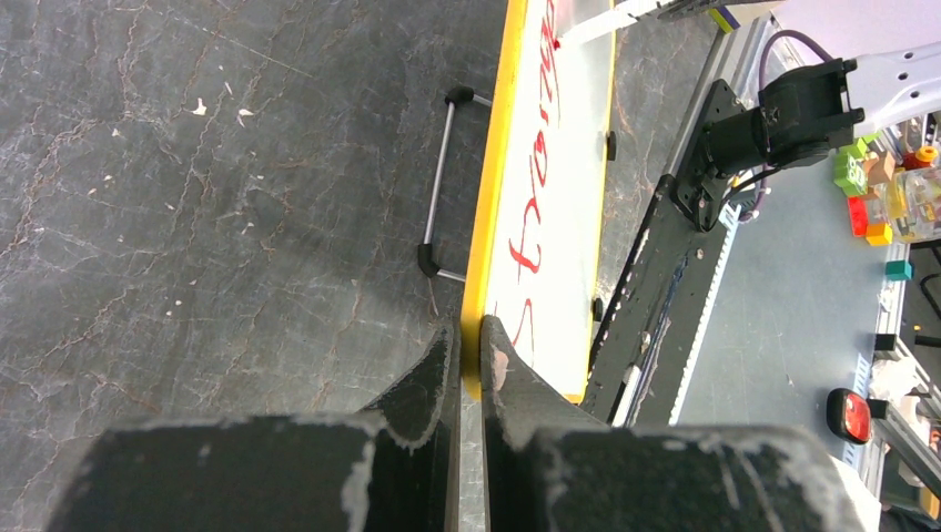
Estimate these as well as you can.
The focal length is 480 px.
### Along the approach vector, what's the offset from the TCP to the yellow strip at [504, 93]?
The gripper's remaining advance to be level with the yellow strip at [504, 93] is 6.5 centimetres.

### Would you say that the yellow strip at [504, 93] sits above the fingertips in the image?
Yes.

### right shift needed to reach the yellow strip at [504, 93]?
yes

